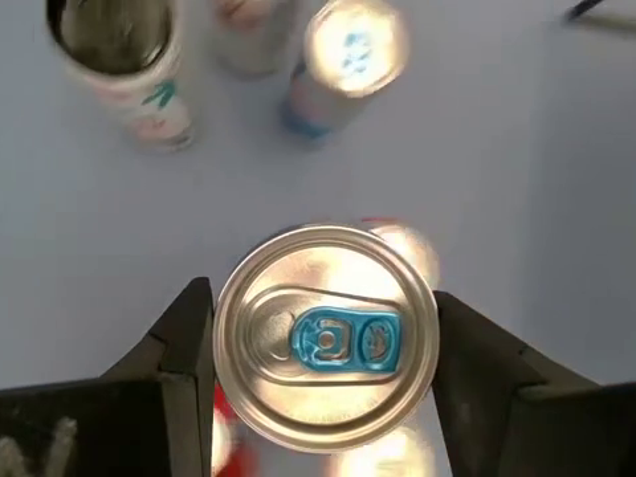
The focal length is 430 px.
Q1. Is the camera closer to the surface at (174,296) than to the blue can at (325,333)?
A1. No.

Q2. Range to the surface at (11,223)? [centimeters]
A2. 29.3 centimeters.

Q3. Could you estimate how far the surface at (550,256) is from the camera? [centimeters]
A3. 39.6 centimeters.

